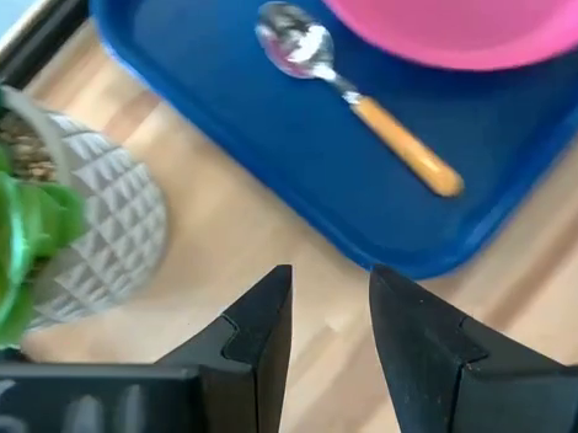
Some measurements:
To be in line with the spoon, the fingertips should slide 0.014 m to the left.
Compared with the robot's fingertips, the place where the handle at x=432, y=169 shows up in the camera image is higher.
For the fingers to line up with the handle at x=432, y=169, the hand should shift 0.086 m to the right.
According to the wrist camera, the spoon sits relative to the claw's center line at 0.078 m up.
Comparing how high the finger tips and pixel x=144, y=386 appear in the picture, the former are higher.
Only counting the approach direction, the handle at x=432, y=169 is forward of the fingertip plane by 0.187 m.
